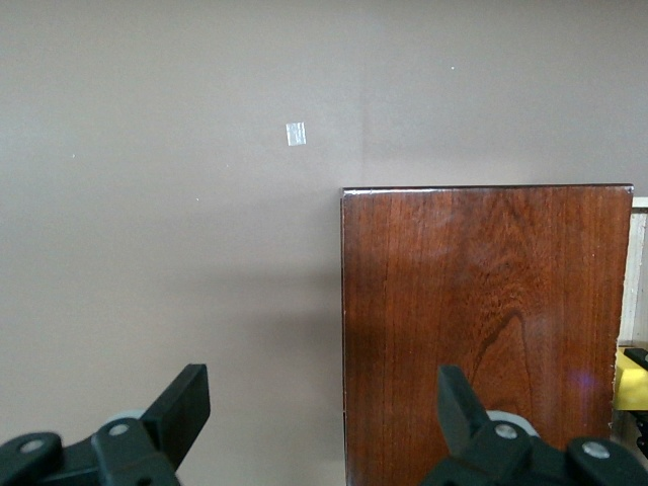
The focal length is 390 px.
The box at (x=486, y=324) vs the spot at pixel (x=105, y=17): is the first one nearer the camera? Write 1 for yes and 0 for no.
1
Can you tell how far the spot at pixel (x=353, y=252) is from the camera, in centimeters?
Somewhere near 35.1 centimeters.
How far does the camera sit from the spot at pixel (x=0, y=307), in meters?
0.585 meters, roughly.
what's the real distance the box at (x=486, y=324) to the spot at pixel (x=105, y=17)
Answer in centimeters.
60.0 centimeters
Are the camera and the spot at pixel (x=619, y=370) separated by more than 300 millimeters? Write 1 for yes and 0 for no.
1
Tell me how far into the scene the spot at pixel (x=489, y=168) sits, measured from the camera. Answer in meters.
It's about 0.542 meters away.
